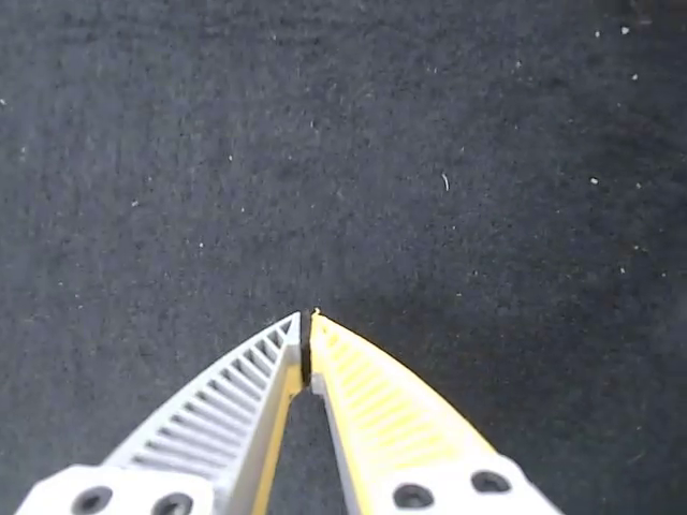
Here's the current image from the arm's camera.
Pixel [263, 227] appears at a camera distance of 0.119 metres.
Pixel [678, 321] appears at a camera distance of 0.108 metres.
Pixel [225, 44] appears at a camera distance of 0.121 metres.
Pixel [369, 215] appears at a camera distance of 0.117 metres.
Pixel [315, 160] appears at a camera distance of 0.118 metres.
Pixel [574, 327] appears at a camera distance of 0.111 metres.
